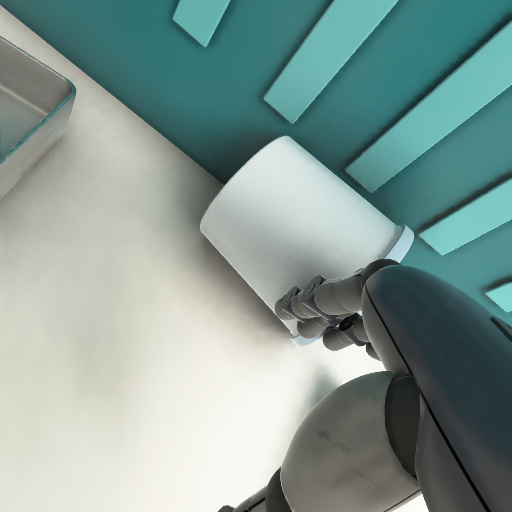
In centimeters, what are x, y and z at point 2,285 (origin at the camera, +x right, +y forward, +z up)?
(-13.9, 21.3, -1.6)

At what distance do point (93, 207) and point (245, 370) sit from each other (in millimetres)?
153

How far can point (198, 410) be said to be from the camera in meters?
0.24

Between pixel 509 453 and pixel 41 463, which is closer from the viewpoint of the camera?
pixel 509 453

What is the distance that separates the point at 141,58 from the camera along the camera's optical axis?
11.49 inches

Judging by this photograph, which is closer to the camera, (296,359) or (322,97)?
(322,97)

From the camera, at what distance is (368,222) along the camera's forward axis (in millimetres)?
244

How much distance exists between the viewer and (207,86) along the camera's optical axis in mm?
288

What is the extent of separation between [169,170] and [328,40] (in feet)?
0.51

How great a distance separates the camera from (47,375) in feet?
0.67

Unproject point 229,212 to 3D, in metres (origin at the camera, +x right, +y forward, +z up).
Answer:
(-0.017, 0.247, 0.027)

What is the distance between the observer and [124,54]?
29.5 cm

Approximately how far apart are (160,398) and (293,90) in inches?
8.42

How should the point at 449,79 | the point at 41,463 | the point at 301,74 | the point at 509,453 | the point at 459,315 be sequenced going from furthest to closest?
the point at 301,74, the point at 449,79, the point at 41,463, the point at 459,315, the point at 509,453

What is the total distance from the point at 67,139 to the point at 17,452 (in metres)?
0.20

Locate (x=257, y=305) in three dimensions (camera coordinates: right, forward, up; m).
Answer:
(0.001, 0.302, -0.038)

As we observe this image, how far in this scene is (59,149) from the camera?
0.27 metres

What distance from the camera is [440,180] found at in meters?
0.27

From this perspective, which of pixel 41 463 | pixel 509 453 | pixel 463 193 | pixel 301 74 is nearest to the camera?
pixel 509 453

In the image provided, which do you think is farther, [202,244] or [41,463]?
[202,244]

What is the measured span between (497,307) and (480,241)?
74mm

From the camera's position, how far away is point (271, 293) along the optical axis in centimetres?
25.6

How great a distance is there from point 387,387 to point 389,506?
0.089 feet
